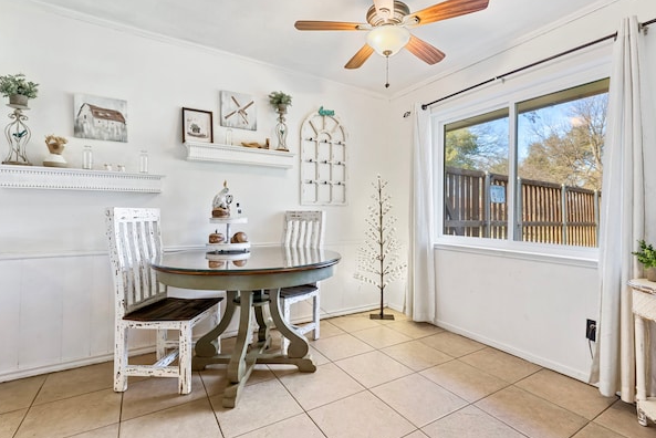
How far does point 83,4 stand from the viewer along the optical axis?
2250 mm

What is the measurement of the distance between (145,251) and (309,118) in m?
1.95

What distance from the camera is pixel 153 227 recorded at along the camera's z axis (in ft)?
7.84

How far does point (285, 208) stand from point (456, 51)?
2070mm

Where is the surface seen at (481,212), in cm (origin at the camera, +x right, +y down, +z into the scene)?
(142, -6, 294)

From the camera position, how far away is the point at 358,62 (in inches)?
89.6

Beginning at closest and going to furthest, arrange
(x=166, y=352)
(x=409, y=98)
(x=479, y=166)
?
(x=166, y=352), (x=479, y=166), (x=409, y=98)

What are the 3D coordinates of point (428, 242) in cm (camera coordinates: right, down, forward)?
(100, 23, 314)

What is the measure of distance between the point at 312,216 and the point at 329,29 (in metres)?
1.57

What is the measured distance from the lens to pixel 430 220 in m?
3.15

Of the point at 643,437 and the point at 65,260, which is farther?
the point at 65,260

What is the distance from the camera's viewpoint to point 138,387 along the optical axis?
204 cm

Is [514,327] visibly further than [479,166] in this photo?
No

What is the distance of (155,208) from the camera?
2.53 m

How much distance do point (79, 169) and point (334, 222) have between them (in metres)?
2.18

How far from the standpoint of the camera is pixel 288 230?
310 cm

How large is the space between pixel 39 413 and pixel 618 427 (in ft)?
10.0

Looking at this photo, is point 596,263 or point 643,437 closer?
point 643,437

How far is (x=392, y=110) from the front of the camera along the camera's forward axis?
3.77m

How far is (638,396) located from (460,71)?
2644mm

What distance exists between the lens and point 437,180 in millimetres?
3244

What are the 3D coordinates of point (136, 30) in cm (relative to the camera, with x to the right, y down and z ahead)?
(-145, -144, 252)

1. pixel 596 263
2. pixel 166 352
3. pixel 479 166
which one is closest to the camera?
pixel 596 263
